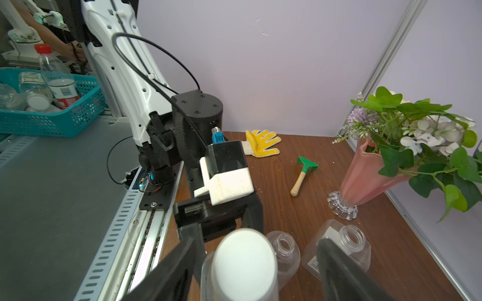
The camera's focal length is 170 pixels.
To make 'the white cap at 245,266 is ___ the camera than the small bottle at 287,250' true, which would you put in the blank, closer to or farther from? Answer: Closer to
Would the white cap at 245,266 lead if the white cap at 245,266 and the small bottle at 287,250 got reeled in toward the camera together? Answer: Yes
